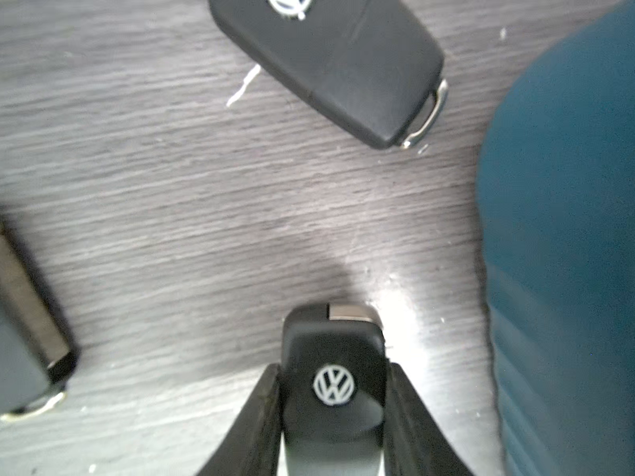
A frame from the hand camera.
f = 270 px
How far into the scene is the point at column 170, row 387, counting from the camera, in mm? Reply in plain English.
The z-distance from the camera to the point at column 170, row 387 is 108 millimeters.
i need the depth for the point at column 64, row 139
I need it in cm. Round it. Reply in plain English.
Relative to the camera, the point at column 64, row 139 sits at a depth of 9 centimeters.
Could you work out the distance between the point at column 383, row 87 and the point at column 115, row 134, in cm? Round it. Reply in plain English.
The point at column 115, row 134 lies at a distance from the point at column 383, row 87 of about 8 centimeters.
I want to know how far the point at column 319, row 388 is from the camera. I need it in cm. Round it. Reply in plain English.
Relative to the camera, the point at column 319, row 388 sits at a depth of 8 centimeters.
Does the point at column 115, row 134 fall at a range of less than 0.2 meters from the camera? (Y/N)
Y
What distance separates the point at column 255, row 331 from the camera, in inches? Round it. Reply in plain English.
The point at column 255, row 331 lies at roughly 4 inches from the camera.
